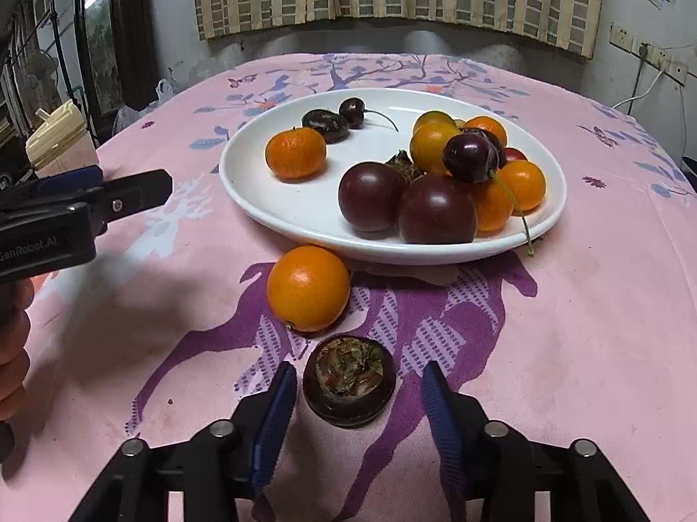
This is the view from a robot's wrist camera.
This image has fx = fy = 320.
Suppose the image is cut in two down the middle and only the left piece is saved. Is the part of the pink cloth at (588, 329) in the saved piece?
no
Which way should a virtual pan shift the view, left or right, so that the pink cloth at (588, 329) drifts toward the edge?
left
